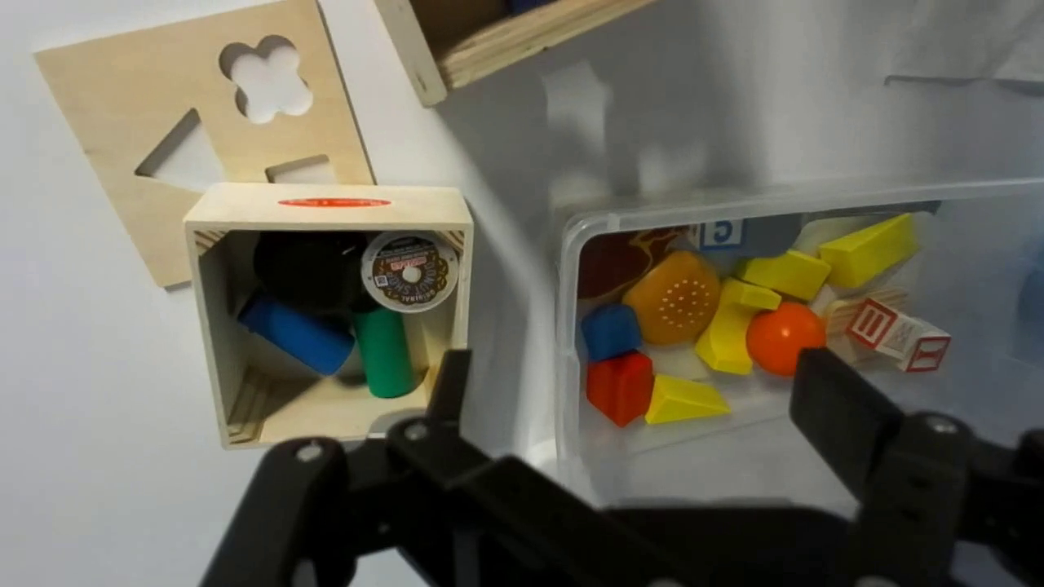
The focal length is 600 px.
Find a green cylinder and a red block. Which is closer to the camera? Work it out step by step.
Green cylinder: pixel (378, 324), depth: about 34.9 cm
Red block: pixel (617, 376), depth: about 39.3 cm
Comparison: 34.9 < 39.3
Closer to the camera: green cylinder
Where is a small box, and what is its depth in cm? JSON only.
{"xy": [280, 402], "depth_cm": 36.1}
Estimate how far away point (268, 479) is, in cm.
10.0
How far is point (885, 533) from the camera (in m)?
0.079
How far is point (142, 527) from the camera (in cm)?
40.8
